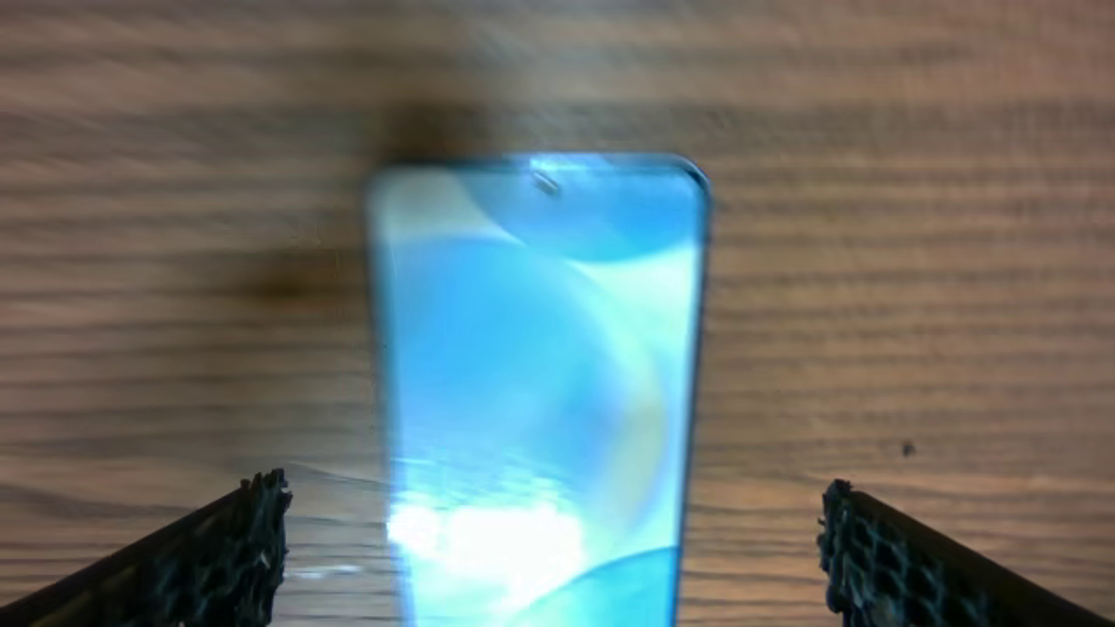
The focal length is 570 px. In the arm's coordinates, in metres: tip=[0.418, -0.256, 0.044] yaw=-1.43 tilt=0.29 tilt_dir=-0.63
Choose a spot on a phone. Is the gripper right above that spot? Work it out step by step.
Phone: at (535, 249)
Spot straight below the gripper: (519, 413)
Error right in the image: about 0.004 m
Error up in the image: about 0.040 m
Image right, in the arm's axes = (cos(yaw), sin(yaw)) = (cos(-1.43), sin(-1.43)) = (0.140, -0.990)
Image up, in the arm's axes = (-sin(yaw), cos(yaw)) = (0.990, 0.140)
Move = error right * image right + error up * image up = 0.004 * (0.140, -0.990) + 0.040 * (0.990, 0.140) = (0.040, 0.002) m
Target = tip + move = (0.418, -0.256) + (0.040, 0.002) = (0.458, -0.254) m
Length of the move = sqrt(0.040^2 + 0.002^2) = 0.040 m
Lined up (within 0.02 m)? 0.040 >= 0.02, so no
